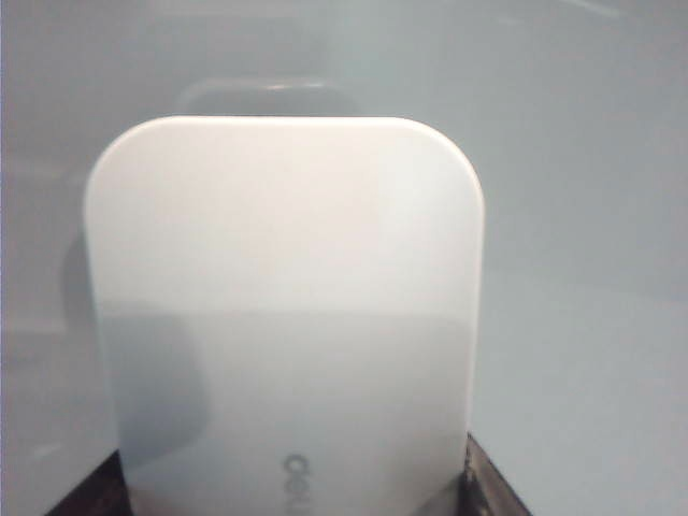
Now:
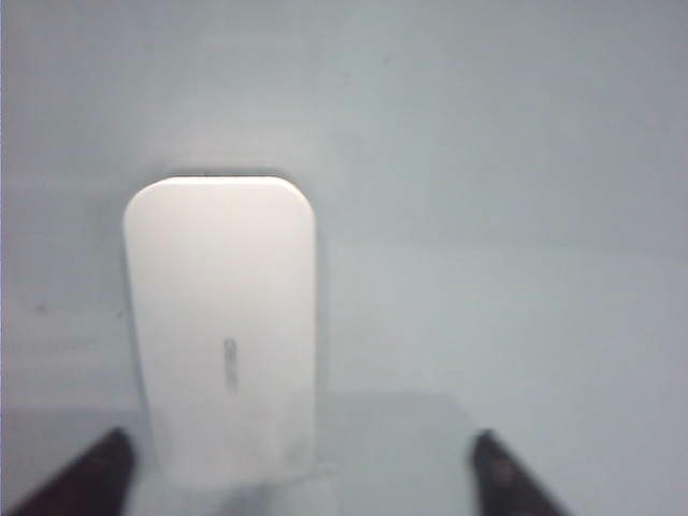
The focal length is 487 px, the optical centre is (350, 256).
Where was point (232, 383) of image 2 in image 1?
out of view
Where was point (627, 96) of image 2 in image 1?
out of view
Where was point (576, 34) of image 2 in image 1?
out of view
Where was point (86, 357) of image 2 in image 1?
out of view
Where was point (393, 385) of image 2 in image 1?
out of view
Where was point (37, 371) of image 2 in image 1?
out of view
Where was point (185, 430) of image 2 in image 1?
out of view
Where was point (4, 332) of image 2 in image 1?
out of view
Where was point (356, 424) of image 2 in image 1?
out of view
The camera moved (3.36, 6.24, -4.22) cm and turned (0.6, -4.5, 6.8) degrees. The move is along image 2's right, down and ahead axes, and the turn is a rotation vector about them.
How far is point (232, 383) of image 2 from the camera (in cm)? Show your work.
Match in image 1: out of view, so can't triangulate
Depth by eye ≈ 20.5 cm
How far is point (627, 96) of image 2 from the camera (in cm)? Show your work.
Match in image 1: out of view, so can't triangulate
Depth by eye ≈ 19.8 cm
